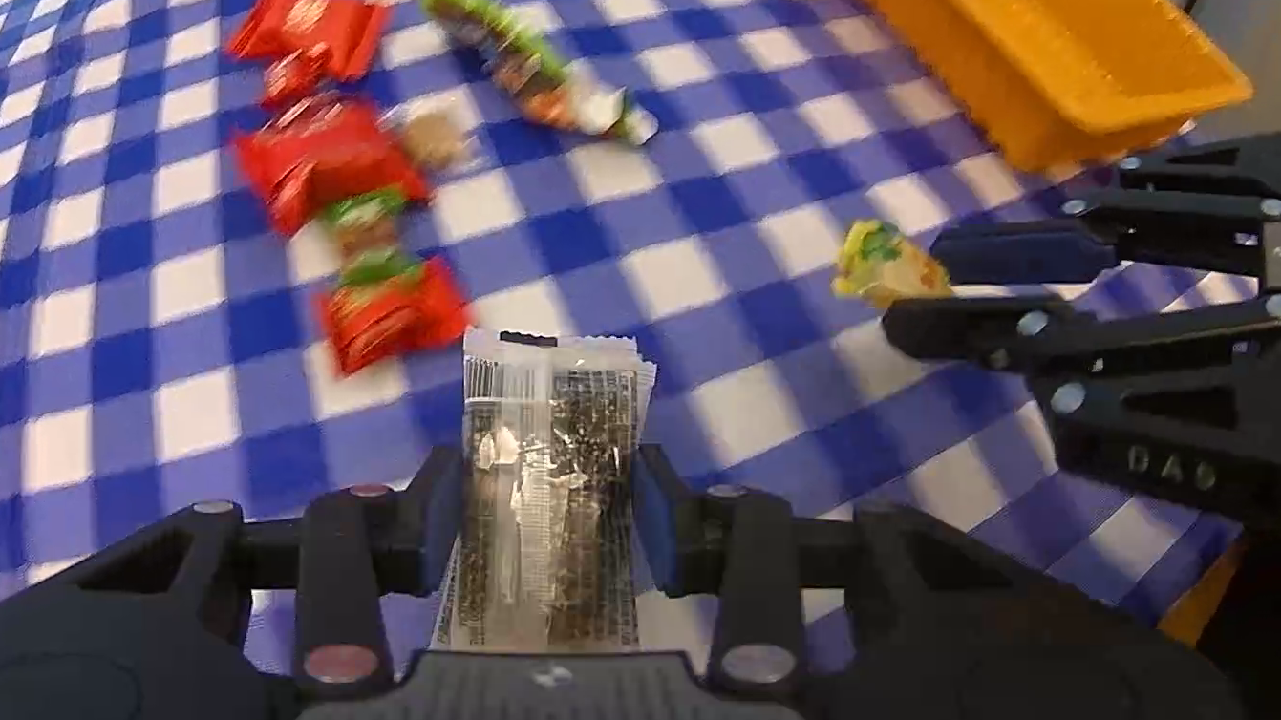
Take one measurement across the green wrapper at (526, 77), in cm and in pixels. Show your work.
True span ~ 2.8 cm
Endpoints: (510, 99), (551, 45)
Apparent span = sqrt((551 - 510)**2 + (99 - 45)**2) = 68 px
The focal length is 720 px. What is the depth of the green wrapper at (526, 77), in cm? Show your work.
Depth = focal length * true span / apparent span = 720 * 2.8 / 68 = 29.6 cm
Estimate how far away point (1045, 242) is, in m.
0.161
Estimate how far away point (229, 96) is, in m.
0.301
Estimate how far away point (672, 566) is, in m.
0.094
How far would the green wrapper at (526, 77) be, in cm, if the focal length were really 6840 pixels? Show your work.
Depth = focal length * true span / apparent span = 6840 * 2.8 / 68 = 281.6 cm
